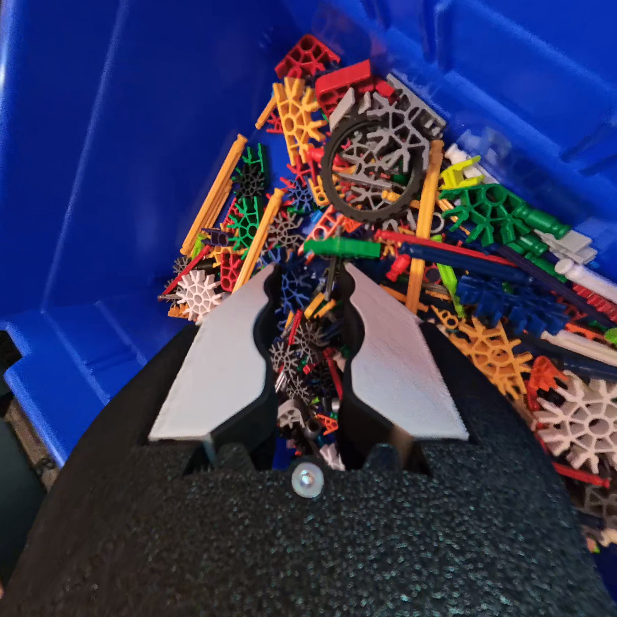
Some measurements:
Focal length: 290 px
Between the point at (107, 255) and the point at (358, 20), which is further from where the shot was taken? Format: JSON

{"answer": "point at (107, 255)"}

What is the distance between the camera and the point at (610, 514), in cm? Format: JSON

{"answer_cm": 11.4}

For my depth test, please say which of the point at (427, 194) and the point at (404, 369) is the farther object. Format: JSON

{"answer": "point at (427, 194)"}

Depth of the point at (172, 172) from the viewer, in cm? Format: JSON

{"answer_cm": 14.9}

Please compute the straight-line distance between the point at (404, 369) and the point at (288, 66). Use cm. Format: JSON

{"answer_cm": 15.2}

